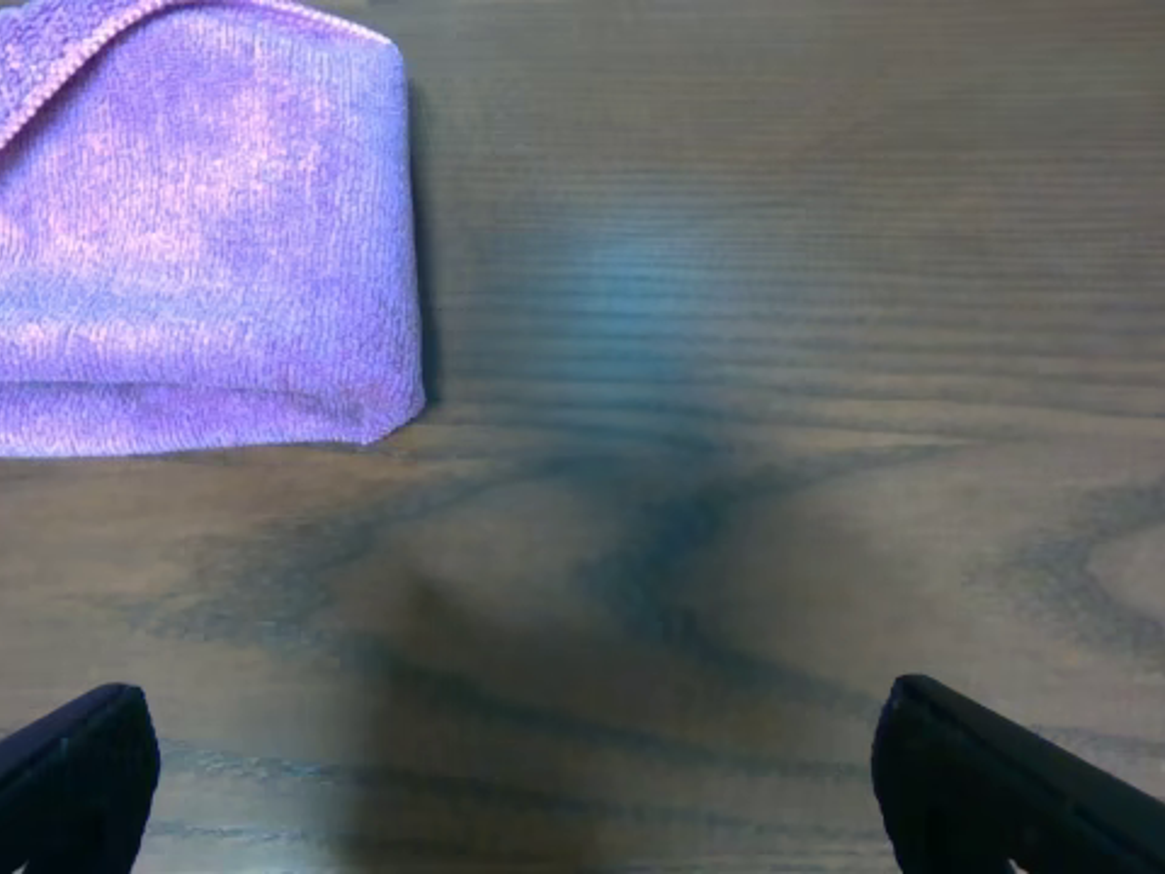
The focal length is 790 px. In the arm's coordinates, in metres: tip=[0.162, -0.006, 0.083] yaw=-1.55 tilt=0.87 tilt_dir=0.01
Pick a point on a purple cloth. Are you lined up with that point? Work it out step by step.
Purple cloth: pixel (120, 290)
Going straight down, the gripper lands at: (493, 752)
Offset right in the image ~ -0.096 m
Offset up in the image ~ 0.106 m
Image right, in the arm's axes = (cos(yaw), sin(yaw)) = (cos(-1.55), sin(-1.55)) = (0.021, -1.000)
Image up, in the arm's axes = (-sin(yaw), cos(yaw)) = (1.000, 0.021)
Move = offset right * image right + offset up * image up = -0.096 * (0.021, -1.000) + 0.106 * (1.000, 0.021) = (0.104, 0.098) m
Target = tip + move = (0.162, -0.006) + (0.104, 0.098) = (0.266, 0.092) m
Distance to move = sqrt(0.104**2 + 0.098**2) = 0.143 m
Lined up (within 0.02 m)? 0.143 >= 0.02, so no
